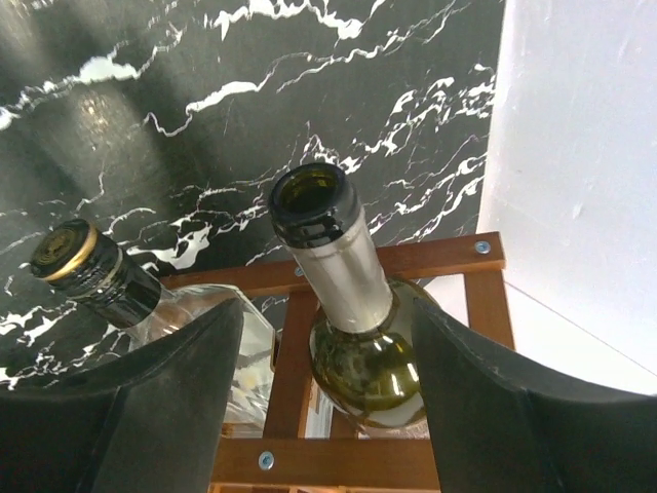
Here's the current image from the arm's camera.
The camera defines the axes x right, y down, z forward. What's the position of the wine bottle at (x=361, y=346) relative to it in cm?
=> (1.4, 4.2, 17.5)
